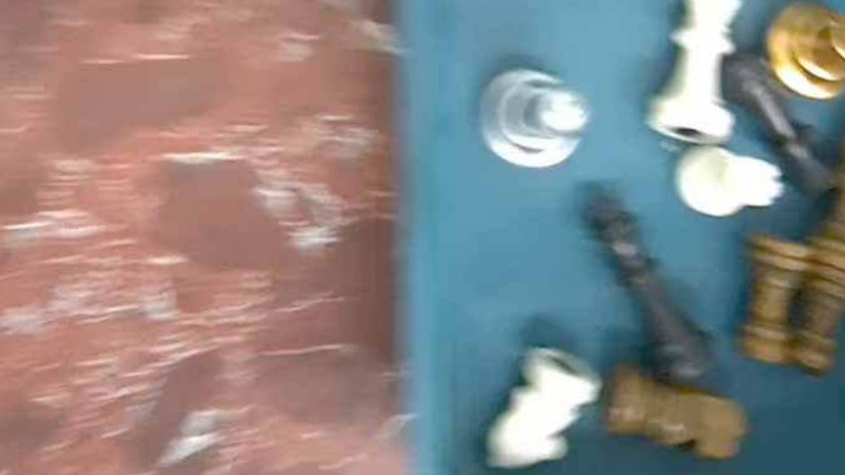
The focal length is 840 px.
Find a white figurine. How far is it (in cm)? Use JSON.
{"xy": [553, 395], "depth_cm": 22.3}
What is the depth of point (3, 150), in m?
0.23
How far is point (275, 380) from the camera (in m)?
0.23
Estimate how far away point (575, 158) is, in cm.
23.8
